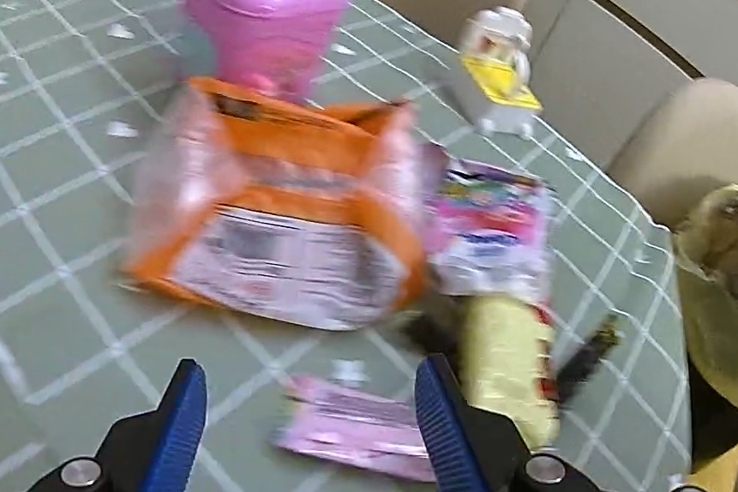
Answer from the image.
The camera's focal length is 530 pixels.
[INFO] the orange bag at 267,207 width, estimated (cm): 14.0
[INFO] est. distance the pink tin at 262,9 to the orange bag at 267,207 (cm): 10.2
